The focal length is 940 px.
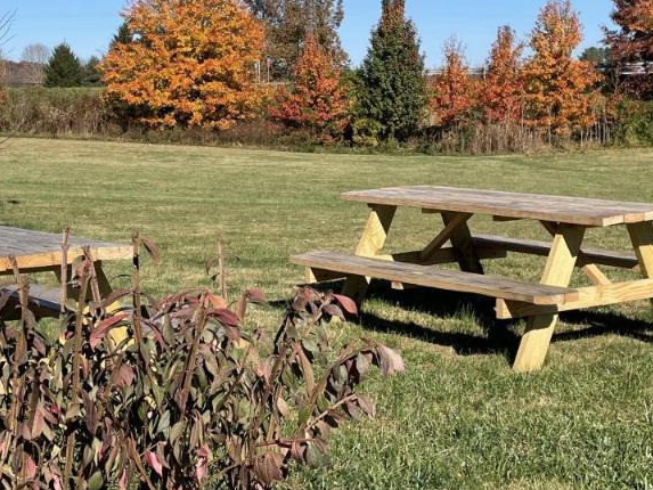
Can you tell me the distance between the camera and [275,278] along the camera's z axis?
8169mm

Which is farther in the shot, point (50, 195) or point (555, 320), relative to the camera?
point (50, 195)

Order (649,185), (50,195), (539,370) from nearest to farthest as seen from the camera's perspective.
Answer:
(539,370), (50,195), (649,185)

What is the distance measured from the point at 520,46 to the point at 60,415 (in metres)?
38.2

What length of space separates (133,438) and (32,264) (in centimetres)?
212

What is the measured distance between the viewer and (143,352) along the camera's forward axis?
155cm

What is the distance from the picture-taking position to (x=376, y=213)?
7.00 meters

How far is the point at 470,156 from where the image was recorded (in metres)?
32.0

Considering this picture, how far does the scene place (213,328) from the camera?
1.67 m

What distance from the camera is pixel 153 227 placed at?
1198 cm

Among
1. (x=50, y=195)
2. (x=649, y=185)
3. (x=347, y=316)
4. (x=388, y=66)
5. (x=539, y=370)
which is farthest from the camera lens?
(x=388, y=66)

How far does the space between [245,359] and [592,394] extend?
3.42 meters

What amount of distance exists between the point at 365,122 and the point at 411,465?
3277 centimetres

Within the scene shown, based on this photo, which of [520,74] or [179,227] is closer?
[179,227]

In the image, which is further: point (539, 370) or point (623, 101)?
point (623, 101)

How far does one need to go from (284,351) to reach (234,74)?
3859cm

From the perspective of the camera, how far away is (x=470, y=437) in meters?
4.04

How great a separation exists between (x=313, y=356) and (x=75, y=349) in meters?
0.43

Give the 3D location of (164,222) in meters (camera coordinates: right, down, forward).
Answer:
(-2.20, -0.30, 12.64)

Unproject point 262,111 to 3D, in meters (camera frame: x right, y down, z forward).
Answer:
(-2.76, -5.75, 40.06)

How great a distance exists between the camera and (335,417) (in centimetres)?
176

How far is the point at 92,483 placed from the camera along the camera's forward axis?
1.58m

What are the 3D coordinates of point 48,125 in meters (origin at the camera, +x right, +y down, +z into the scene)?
(-11.34, -4.86, 37.53)
